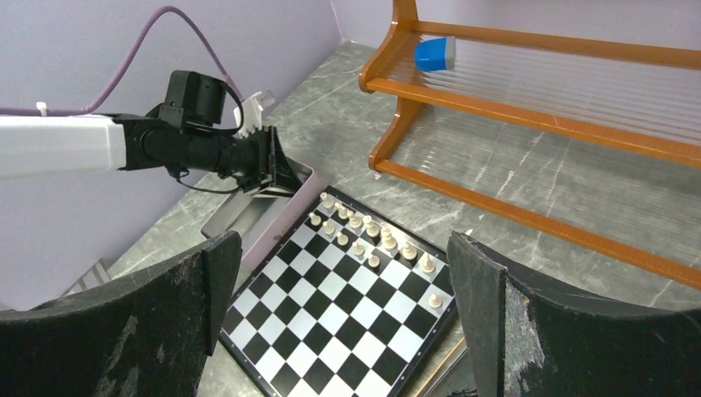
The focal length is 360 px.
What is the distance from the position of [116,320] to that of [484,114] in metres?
0.41

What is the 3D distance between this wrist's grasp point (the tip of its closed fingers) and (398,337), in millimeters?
331

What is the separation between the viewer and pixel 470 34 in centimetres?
48.6

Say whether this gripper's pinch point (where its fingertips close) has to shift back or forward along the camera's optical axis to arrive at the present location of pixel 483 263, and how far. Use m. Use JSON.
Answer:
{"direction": "back", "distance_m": 0.043}

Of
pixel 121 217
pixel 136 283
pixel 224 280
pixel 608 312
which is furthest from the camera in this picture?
pixel 121 217

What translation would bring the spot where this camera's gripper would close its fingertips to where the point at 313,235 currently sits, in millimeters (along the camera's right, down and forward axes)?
(-61, 41, 407)

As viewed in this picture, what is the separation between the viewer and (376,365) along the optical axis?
428 mm

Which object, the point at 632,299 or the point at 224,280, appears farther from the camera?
the point at 632,299

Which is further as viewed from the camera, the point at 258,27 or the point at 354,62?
the point at 354,62

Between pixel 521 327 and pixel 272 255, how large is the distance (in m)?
0.51

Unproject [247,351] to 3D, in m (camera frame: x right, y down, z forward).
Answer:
(-0.149, 0.209, 0.484)

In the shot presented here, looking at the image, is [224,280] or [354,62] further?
[354,62]

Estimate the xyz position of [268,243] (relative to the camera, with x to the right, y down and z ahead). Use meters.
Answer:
(-0.138, 0.073, 0.559)

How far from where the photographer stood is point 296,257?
0.54 meters

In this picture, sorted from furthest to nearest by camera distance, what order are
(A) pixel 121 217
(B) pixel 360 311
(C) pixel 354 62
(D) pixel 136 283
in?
(C) pixel 354 62 > (A) pixel 121 217 > (B) pixel 360 311 > (D) pixel 136 283

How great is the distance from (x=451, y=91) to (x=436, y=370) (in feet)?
1.06

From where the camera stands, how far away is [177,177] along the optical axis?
1.494 feet

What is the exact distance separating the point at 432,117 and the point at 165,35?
47.6cm

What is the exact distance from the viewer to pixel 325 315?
1.573 feet

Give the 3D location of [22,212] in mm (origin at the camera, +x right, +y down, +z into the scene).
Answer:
(-532, 24, 565)

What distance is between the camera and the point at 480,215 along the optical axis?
511mm

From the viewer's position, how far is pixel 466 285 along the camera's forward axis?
0.12 metres

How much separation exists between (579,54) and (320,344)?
47.4cm

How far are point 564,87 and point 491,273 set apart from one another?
0.39 metres

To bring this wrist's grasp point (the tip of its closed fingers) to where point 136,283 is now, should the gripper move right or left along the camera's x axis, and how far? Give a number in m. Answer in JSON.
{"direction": "left", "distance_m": 0.049}

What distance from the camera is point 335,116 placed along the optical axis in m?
0.71

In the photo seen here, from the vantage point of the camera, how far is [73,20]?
0.51 m
